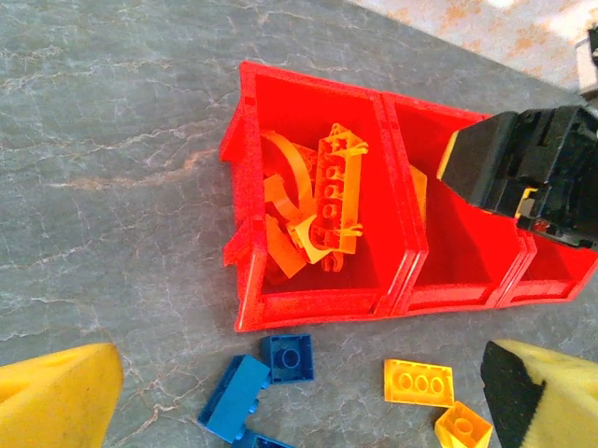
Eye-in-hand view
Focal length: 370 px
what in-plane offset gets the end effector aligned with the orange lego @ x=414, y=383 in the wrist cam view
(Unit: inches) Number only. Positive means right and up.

3.7, -6.9

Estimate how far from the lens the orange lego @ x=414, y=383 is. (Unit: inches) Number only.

11.8

